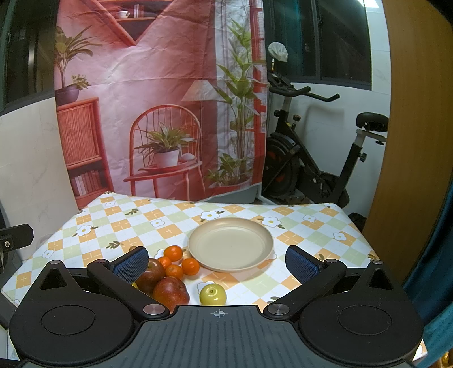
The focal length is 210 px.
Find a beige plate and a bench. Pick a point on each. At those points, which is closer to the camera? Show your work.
Beige plate: pixel (231, 245), depth ≈ 49.6 cm
Bench: pixel (311, 226), depth ≈ 55.6 cm
Depths: 49.6 < 55.6
Answer: beige plate
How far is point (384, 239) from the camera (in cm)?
68.6
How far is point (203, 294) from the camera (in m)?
0.335
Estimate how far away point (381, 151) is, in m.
1.048
